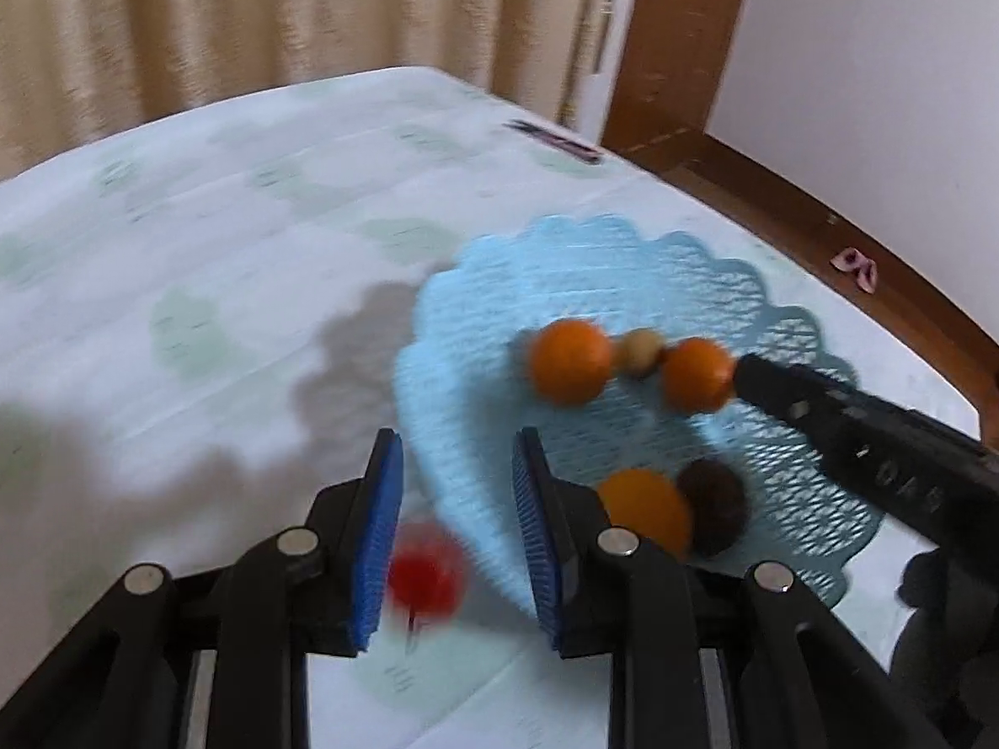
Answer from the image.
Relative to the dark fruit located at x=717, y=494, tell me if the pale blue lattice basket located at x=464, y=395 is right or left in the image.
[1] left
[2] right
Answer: [1]
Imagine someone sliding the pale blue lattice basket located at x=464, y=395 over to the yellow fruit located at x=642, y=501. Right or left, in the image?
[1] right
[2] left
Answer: [1]
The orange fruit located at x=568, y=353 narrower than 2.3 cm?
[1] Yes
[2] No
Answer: [2]
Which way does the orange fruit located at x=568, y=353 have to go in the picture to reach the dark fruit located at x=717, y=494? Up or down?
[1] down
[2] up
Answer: [1]
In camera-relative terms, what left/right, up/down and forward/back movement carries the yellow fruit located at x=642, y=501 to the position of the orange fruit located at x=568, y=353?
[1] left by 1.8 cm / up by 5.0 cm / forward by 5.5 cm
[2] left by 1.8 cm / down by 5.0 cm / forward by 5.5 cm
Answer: [1]
